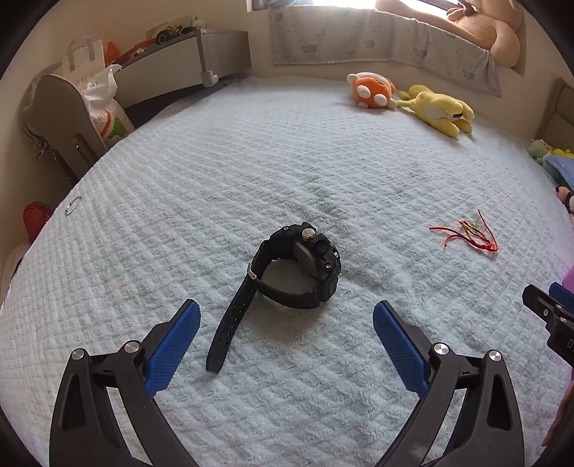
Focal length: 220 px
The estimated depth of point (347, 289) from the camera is 18cm.
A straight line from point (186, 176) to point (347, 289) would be 27cm long.
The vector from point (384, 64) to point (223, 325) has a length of 110cm.
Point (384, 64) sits 67cm from the camera.
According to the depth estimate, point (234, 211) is 24cm from the camera.
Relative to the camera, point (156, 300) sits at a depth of 17cm.
